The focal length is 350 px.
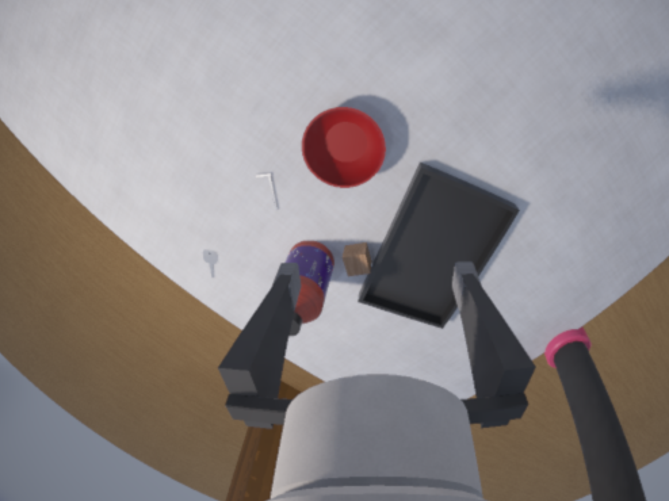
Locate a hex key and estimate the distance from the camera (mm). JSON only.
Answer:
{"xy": [271, 184], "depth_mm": 457}

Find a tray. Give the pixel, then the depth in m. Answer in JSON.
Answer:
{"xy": [435, 245], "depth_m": 0.468}

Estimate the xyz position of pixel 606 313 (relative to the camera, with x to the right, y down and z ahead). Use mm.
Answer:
(1289, 313, 1324)

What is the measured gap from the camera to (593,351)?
4.789ft

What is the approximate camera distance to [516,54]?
1.060ft

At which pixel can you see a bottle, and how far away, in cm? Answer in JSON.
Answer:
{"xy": [312, 280], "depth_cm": 42.7}

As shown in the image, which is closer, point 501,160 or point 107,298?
point 501,160

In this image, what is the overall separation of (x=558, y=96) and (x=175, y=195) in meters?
0.539

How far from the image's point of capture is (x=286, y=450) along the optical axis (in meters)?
0.085

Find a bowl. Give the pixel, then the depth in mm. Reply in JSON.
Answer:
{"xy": [343, 146], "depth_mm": 415}

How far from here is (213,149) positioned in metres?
0.446

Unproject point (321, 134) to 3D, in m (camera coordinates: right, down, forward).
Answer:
(-0.017, -0.138, 0.408)

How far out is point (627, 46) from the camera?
0.277m

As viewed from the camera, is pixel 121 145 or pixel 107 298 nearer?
pixel 121 145

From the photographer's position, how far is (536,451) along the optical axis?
2.059 m

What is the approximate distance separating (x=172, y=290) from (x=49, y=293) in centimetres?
121.6

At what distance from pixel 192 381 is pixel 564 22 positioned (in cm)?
236.9

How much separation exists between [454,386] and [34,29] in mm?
1016

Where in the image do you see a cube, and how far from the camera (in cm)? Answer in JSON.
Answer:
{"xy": [356, 259], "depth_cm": 46.5}

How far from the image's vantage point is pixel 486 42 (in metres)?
0.324

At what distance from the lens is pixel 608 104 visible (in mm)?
323

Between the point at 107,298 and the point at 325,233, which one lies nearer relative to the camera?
the point at 325,233
